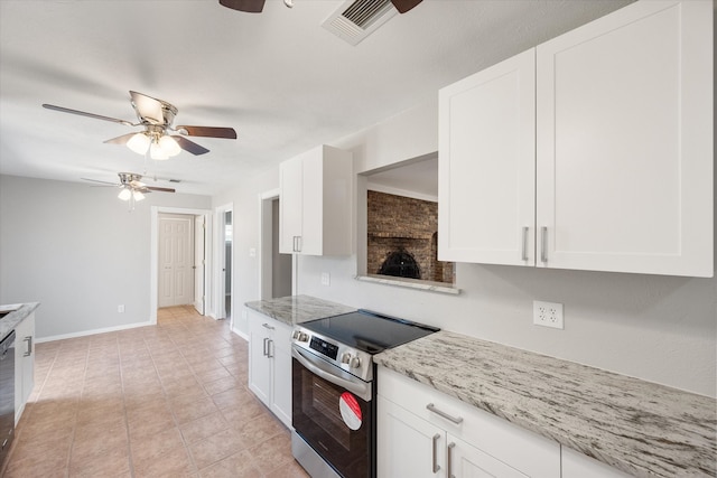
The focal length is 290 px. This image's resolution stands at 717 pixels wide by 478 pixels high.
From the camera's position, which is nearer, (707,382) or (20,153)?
(707,382)

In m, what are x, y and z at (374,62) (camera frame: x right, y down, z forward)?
(0.09, -0.95, 1.56)

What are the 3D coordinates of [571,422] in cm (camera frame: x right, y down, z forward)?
(69, 59, 93)

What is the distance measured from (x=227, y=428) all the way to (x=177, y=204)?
4.44 m

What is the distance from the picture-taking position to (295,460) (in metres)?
2.00

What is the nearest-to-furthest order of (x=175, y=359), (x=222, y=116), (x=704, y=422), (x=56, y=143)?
(x=704, y=422)
(x=222, y=116)
(x=56, y=143)
(x=175, y=359)

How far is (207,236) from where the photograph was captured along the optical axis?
5738 millimetres

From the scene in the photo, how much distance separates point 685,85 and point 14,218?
6618mm

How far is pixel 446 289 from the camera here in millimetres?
1871

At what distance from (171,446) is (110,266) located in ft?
13.0

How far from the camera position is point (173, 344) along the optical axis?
420cm

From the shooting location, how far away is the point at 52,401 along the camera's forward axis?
2.71 m

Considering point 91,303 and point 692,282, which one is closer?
point 692,282

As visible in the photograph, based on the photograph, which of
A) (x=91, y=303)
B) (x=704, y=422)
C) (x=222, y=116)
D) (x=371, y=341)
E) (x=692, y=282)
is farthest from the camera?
(x=91, y=303)

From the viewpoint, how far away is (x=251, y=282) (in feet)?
14.2

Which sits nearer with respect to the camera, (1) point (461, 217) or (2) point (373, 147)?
(1) point (461, 217)

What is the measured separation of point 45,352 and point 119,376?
5.50 feet

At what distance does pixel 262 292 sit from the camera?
406cm

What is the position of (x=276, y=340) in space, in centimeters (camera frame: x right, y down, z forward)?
(-65, 80, 229)

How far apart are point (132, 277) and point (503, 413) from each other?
19.3 ft

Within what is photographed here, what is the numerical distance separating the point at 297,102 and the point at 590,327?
2125 millimetres

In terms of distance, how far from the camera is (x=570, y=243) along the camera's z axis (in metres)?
1.13

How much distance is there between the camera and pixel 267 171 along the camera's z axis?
392 cm
